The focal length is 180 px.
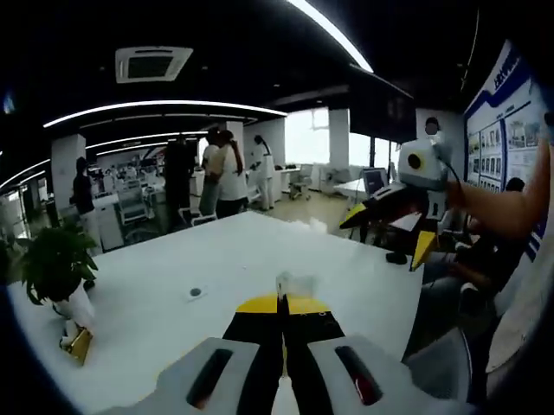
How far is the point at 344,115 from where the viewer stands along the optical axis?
14.986ft

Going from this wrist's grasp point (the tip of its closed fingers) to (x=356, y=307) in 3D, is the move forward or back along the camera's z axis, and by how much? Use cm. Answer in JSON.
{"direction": "forward", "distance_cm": 32.1}

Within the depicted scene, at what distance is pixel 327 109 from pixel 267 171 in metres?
3.065

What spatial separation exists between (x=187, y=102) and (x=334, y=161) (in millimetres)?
4237

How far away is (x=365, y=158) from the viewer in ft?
14.539

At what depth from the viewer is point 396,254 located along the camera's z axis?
66.2 centimetres

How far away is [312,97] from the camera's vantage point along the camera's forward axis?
13.022 feet

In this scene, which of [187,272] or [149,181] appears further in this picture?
[149,181]

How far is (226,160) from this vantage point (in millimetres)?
1939

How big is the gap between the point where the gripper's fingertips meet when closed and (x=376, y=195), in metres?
0.208

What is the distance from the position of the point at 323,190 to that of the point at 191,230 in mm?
4605

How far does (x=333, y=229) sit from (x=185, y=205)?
2.426 meters

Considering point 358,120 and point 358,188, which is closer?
point 358,120

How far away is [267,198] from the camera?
3.895 m

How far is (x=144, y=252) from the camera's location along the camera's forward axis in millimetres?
729

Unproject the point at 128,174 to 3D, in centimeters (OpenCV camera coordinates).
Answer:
(-524.4, -115.0, 463.7)

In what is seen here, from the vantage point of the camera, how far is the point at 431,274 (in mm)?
871

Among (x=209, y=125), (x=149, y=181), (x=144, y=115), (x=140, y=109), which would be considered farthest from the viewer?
(x=209, y=125)

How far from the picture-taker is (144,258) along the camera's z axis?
0.675m

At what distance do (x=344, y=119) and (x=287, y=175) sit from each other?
235.1 centimetres

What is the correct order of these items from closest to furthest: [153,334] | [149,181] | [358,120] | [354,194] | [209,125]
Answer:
[153,334] < [358,120] < [354,194] < [149,181] < [209,125]

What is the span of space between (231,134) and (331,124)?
12.789ft

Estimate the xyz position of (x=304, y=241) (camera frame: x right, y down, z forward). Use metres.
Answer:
(0.117, 0.168, 0.884)

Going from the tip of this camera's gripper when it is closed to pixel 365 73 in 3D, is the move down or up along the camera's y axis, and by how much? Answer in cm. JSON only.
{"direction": "up", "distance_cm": 70.6}

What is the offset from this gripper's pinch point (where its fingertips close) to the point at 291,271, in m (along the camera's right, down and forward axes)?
(0.043, 0.185, 0.526)

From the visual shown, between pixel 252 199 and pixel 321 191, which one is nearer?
pixel 252 199

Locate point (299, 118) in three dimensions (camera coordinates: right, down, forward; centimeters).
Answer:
(61.3, -292.3, 553.0)
